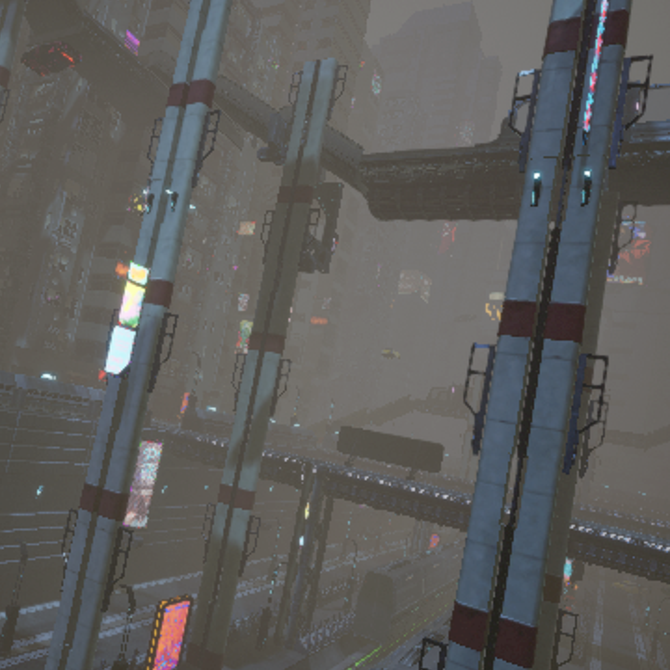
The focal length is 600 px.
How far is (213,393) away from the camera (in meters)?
74.6

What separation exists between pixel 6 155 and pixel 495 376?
156ft

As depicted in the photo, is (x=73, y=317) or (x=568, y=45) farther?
(x=73, y=317)

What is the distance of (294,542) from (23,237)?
31.7 meters

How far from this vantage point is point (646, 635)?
64582 millimetres

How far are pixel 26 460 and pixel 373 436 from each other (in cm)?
2380

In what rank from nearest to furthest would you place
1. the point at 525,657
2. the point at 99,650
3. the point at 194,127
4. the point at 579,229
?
the point at 525,657, the point at 579,229, the point at 194,127, the point at 99,650

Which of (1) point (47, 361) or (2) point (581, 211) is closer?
(2) point (581, 211)

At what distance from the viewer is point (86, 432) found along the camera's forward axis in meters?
37.2

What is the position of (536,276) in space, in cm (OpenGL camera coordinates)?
(579, 166, -1872)

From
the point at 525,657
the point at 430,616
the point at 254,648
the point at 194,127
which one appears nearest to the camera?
the point at 525,657

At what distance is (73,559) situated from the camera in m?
23.1

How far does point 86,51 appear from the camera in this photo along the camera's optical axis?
42707 millimetres

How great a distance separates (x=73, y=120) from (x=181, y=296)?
2181 cm

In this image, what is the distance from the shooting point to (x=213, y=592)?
32005 millimetres

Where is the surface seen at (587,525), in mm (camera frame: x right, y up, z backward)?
(12764, -9994, -32497)

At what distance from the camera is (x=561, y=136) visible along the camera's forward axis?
19408 mm

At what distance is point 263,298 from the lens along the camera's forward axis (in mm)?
35071

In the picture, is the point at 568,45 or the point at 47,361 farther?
the point at 47,361

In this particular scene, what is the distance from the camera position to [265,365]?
34.0 m

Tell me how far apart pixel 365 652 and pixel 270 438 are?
24.4 meters

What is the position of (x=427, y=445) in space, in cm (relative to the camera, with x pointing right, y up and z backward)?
(615, -788, -4264)

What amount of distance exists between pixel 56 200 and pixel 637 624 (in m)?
74.4
